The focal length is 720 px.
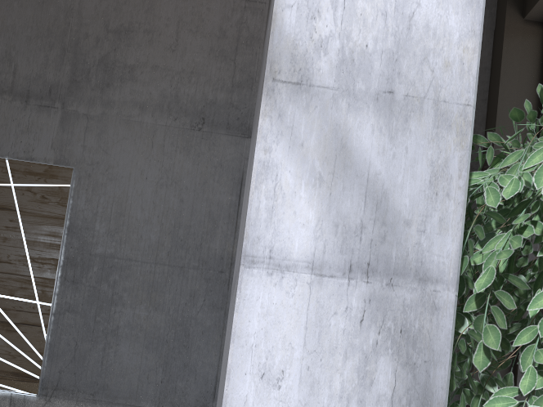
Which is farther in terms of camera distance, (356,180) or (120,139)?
(120,139)

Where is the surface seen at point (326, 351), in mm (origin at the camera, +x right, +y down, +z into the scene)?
(101, 266, 1280)

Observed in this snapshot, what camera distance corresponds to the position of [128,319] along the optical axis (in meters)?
4.60

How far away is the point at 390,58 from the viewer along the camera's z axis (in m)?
1.45

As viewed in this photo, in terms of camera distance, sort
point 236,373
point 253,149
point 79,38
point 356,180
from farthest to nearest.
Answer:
point 79,38 → point 253,149 → point 356,180 → point 236,373

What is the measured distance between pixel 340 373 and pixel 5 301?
3753 mm

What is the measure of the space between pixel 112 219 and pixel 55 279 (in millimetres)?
550

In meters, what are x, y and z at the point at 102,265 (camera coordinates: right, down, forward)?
(-1.11, 0.40, 4.69)

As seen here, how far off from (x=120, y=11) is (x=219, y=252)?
1.80 metres

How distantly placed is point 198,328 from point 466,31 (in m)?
3.45

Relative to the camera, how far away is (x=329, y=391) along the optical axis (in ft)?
4.13

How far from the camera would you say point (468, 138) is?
142cm

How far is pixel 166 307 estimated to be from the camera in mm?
4647

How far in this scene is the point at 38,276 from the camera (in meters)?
4.59

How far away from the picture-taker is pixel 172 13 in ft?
17.2

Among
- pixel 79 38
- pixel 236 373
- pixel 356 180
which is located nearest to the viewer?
pixel 236 373

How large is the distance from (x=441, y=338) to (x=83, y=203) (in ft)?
12.5

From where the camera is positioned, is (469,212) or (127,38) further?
(127,38)

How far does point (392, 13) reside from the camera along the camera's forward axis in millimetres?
1481

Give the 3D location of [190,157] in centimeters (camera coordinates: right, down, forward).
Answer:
(-55, -30, 496)

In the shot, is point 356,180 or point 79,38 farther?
point 79,38

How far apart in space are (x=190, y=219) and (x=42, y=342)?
1258 millimetres

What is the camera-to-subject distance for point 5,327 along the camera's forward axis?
448 centimetres
